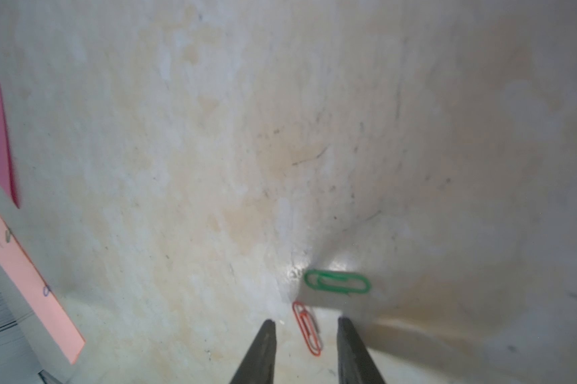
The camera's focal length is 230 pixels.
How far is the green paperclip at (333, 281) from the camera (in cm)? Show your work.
Real size: about 2.8 cm
Edge pixels: (303, 279), (371, 285)
Size in the image = sqrt((371 - 303)^2 + (285 - 279)^2) = 68 px
Depth = focal length * real size / size in the image = 230 * 2.8 / 68 = 9.5 cm
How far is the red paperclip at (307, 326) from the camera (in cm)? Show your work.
Real size: about 2.8 cm
Edge pixels: (297, 301), (319, 355)
Size in the image = sqrt((319 - 297)^2 + (355 - 301)^2) = 58 px
Depth = focal length * real size / size in the image = 230 * 2.8 / 58 = 11.1 cm
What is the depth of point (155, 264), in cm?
14.8
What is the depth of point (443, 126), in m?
0.059
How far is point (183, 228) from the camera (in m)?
0.123
